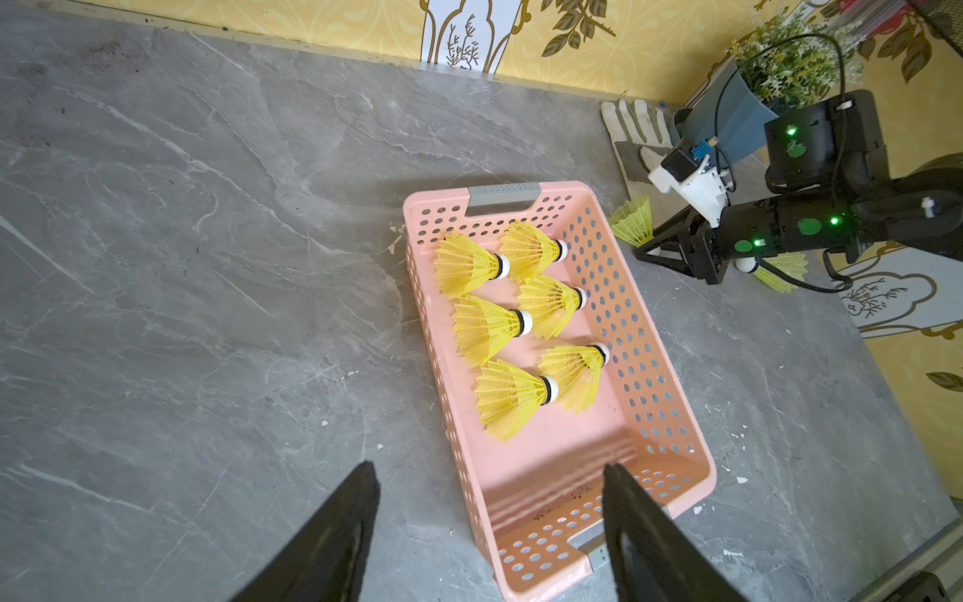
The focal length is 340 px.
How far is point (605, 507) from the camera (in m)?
0.09
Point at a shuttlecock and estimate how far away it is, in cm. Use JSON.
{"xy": [513, 394], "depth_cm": 29.9}
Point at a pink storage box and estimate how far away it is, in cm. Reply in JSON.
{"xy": [529, 479], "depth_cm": 31.9}
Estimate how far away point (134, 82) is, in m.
0.34
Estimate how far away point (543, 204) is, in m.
0.37
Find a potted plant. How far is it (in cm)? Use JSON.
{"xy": [790, 78], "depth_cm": 46.2}
